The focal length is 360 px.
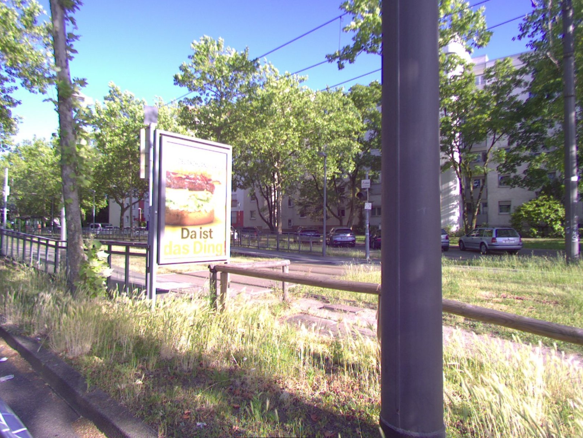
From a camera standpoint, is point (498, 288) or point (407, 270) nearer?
point (498, 288)

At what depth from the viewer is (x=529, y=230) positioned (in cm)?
3744

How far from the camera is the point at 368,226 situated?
1858 inches

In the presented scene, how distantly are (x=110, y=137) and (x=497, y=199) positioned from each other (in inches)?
1498

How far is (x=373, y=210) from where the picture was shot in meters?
47.2

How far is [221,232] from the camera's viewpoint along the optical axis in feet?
20.1

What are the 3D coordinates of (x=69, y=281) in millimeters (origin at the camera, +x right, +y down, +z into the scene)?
(-4676, 1288, 7469)

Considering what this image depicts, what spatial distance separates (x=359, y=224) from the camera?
45294 mm

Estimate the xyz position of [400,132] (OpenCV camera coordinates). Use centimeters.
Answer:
(59, -46, 201)

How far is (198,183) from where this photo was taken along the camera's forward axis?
581cm

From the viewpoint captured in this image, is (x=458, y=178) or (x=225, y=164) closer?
(x=225, y=164)

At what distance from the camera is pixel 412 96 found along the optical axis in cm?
200

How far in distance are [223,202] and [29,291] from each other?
405 cm

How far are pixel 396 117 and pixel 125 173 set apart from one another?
39730mm

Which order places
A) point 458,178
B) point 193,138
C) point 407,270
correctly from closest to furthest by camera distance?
point 193,138 → point 407,270 → point 458,178

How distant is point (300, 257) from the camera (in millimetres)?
16107

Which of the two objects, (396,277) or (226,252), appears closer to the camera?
(226,252)

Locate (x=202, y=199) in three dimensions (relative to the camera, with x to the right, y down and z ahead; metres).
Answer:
(-1.45, -0.30, 5.86)

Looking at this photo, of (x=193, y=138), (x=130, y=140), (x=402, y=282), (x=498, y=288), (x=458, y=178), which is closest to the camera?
(x=193, y=138)

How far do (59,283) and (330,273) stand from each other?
6.93 metres

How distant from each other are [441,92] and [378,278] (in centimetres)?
730

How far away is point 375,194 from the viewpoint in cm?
4674

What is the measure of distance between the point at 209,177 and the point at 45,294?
424cm
